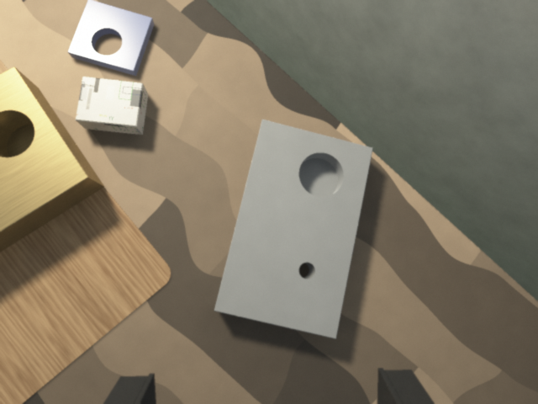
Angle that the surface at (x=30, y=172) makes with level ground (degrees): 0
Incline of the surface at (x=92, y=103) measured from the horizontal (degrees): 0
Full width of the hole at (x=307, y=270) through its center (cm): 1.5
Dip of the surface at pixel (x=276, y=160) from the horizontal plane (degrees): 0
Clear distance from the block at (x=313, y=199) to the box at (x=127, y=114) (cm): 10.9
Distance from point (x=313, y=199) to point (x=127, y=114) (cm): 18.7
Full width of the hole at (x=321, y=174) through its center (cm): 4.2
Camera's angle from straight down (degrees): 10
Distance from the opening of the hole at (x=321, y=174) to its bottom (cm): 1.9
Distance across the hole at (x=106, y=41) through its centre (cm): 3.0
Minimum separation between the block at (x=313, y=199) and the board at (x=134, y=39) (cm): 13.4
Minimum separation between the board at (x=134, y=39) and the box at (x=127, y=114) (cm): 1.8
